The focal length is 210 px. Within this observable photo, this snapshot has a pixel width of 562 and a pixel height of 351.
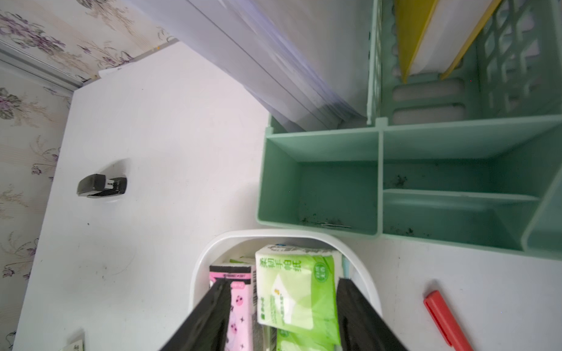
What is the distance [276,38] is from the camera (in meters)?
0.14

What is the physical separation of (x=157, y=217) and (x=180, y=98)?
0.19m

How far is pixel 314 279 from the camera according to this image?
0.15 meters

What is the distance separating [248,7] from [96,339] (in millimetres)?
478

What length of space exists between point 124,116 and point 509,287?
57.7 cm

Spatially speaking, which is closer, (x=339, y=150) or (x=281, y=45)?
(x=281, y=45)

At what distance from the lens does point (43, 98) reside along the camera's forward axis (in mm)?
542

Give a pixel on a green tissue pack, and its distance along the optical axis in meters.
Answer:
[297, 292], 0.153 meters

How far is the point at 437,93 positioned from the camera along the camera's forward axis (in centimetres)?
19.3

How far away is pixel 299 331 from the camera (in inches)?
5.89

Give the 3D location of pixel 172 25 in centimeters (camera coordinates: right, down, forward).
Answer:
(-5.3, -6.9, 10.0)

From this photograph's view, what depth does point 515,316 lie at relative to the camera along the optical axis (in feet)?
0.49

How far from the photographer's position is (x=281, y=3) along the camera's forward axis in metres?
0.13

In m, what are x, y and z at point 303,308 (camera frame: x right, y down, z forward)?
(0.016, 0.089, 0.149)

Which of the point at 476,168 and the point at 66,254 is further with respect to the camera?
the point at 66,254

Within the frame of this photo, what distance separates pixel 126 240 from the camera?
1.102 feet

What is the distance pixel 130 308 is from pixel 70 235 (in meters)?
0.24

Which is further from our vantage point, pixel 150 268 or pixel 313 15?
pixel 150 268
